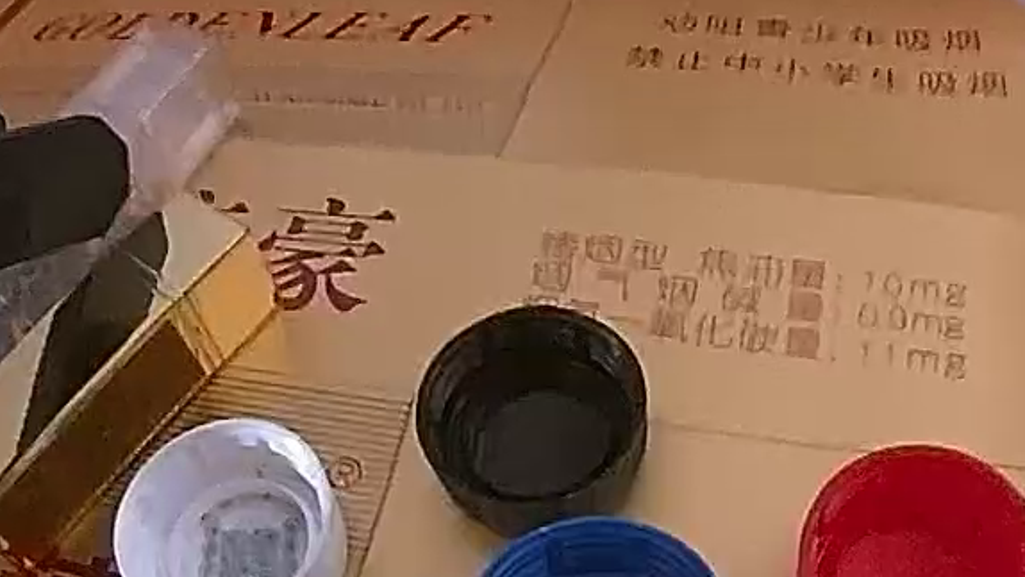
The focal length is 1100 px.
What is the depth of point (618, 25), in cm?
21.7
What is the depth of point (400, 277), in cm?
17.2
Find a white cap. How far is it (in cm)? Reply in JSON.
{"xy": [233, 533], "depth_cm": 14.3}
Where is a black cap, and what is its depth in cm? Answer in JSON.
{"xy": [531, 417], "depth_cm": 14.9}
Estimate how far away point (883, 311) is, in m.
0.163
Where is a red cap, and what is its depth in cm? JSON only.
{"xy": [924, 568], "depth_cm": 13.2}
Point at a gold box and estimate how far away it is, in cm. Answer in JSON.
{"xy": [116, 377], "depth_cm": 14.7}
